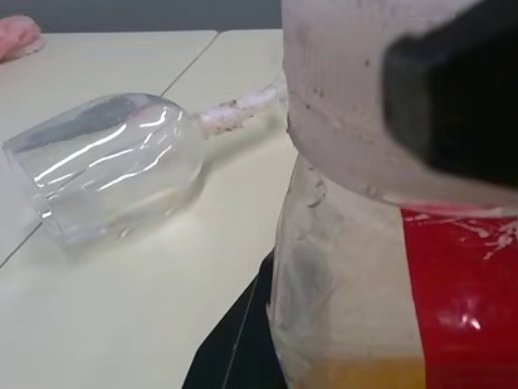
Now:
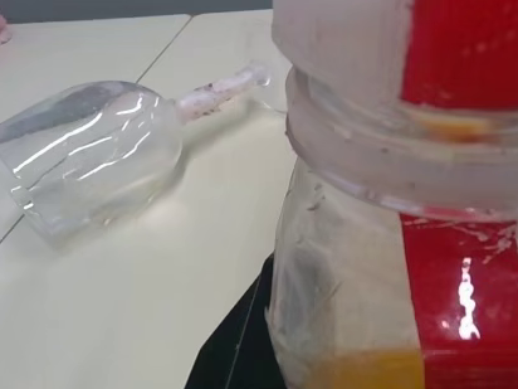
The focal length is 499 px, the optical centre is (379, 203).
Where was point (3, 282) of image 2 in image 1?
[17, 290]
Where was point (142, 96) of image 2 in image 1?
[166, 109]
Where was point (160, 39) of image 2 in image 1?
[187, 53]
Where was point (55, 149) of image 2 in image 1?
[78, 159]
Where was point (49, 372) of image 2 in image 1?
[56, 385]
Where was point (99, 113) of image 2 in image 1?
[123, 125]
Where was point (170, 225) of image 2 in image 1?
[186, 240]
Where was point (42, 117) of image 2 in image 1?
[66, 126]
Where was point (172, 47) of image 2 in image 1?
[199, 61]
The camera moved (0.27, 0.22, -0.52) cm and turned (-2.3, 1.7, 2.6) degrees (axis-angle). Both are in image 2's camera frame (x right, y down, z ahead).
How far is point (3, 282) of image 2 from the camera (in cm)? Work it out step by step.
Same point in image 1: (17, 290)
Lens distortion: too large to triangulate
Depth ~ 24.1 cm
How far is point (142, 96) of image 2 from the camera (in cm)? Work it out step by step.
Same point in image 1: (166, 109)
Lens distortion: small
Corrected for the turn = (166, 109) rotated by (2.3, -1.7, -2.6) degrees = (142, 97)
Parallax in y = 97 - 96 = 1 px, too small to triangulate
Depth ~ 26.8 cm
